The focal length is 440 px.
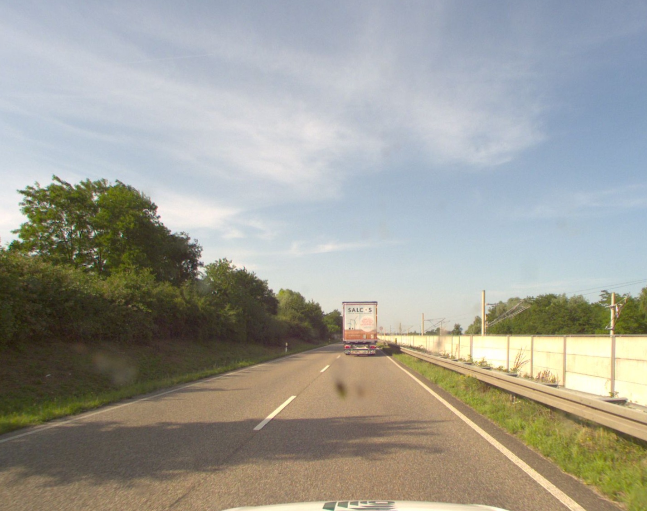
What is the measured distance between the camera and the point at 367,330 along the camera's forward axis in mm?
31354

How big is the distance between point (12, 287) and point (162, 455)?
1294 centimetres

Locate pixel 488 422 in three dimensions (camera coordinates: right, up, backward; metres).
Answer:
(2.88, -2.84, -7.12)

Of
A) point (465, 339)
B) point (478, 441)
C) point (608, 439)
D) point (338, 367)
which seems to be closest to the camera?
point (608, 439)

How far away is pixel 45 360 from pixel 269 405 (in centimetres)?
924

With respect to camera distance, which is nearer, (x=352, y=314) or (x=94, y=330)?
(x=94, y=330)

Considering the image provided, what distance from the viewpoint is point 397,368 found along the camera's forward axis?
2042 centimetres

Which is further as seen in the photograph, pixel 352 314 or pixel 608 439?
pixel 352 314

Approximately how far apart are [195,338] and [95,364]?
13942mm

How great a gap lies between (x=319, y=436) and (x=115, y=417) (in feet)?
15.3

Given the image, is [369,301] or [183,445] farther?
[369,301]

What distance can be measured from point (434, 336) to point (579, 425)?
219ft

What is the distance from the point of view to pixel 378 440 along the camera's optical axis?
6.09 metres

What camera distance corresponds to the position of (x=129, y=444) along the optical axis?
6302mm

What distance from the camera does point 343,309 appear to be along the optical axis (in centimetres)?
3182

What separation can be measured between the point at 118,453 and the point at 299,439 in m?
2.46

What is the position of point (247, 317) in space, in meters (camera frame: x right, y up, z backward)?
(-7.24, -6.03, -42.72)

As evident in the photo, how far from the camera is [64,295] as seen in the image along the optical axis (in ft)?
60.6

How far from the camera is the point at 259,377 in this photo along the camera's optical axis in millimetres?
16471

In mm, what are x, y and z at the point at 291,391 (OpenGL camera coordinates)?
(-904, -3801, -12122)

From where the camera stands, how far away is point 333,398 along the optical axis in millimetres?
10610

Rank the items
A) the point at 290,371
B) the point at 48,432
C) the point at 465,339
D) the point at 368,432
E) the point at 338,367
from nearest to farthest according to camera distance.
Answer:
1. the point at 368,432
2. the point at 48,432
3. the point at 290,371
4. the point at 338,367
5. the point at 465,339

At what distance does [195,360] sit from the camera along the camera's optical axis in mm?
23886
